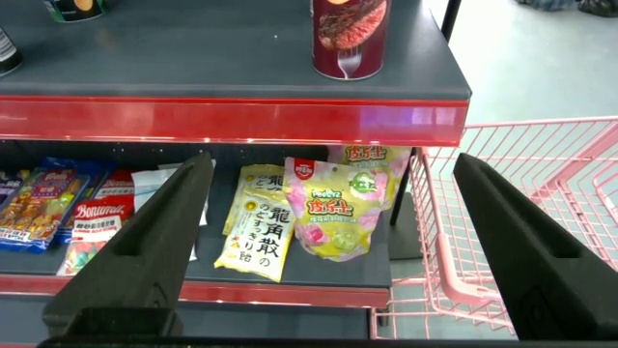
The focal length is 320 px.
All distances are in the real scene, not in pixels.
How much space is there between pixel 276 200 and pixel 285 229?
0.238 feet

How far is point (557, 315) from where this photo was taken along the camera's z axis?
2.99 inches

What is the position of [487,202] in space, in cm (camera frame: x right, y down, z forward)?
(6.3, 0.9, 11.0)

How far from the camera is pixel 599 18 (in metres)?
2.429

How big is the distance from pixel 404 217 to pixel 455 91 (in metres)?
0.988

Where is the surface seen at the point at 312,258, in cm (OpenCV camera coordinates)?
(1.1, 16.3, 62.2)

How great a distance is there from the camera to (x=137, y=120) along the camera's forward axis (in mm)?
284

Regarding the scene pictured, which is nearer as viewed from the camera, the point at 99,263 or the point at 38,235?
the point at 99,263

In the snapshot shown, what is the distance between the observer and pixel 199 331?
3.002ft

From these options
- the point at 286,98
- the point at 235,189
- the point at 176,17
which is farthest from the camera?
the point at 235,189

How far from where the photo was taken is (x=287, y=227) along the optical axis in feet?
2.102

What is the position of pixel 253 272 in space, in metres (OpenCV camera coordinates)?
(-0.100, 0.181, 0.597)

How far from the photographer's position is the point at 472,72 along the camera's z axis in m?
2.031

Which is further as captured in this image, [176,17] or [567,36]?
[567,36]

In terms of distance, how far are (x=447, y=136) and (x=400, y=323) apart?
900 millimetres

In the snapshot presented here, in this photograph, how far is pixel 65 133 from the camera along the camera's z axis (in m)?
0.294

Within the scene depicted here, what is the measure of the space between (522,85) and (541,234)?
2.322m

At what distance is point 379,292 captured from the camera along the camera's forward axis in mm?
589

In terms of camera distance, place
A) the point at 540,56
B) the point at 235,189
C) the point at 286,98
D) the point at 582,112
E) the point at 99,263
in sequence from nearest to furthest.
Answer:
the point at 99,263 < the point at 286,98 < the point at 235,189 < the point at 582,112 < the point at 540,56

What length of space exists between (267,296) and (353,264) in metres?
0.175

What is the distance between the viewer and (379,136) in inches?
11.07

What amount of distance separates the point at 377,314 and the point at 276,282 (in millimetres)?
477
